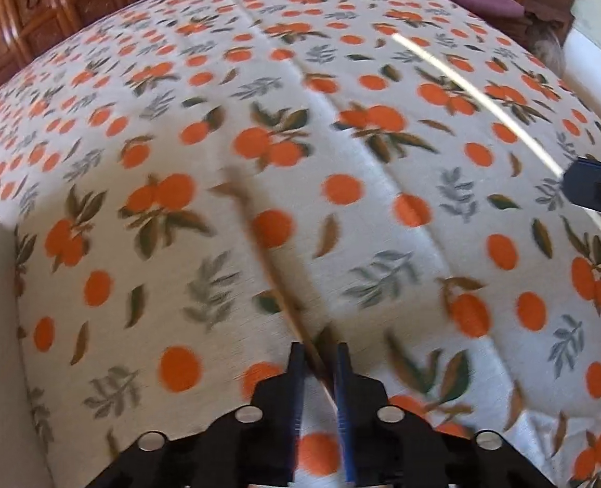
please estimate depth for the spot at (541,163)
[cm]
17.5
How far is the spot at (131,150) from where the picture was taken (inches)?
7.6
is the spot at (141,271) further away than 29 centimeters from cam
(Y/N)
N
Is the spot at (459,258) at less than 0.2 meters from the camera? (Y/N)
Y
